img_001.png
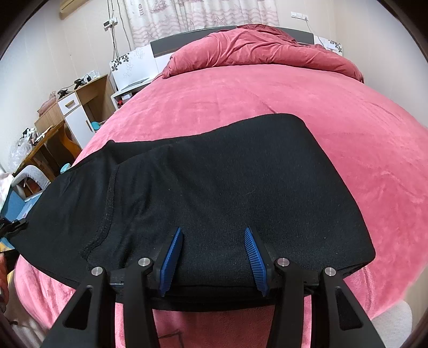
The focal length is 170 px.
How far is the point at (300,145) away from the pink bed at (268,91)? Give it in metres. 0.317 meters
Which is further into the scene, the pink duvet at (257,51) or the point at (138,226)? the pink duvet at (257,51)
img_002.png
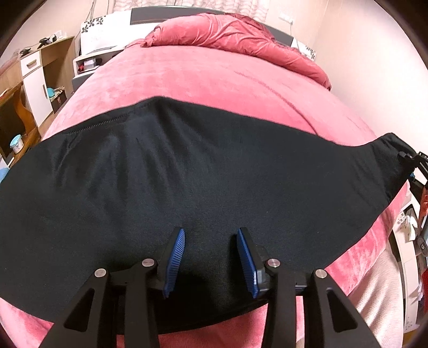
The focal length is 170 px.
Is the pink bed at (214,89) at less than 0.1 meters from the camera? no
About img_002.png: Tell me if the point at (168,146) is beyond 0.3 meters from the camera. no
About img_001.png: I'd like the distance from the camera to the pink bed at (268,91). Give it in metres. 0.373 meters
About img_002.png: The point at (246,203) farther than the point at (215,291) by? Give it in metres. 0.045 meters
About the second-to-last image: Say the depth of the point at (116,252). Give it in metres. 0.122 meters
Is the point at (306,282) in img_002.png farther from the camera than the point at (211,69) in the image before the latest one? no
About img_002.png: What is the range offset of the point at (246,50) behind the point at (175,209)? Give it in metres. 0.659 meters
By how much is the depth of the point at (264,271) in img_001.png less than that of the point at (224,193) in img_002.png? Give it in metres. 0.078 meters
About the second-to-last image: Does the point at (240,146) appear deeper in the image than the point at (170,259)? yes
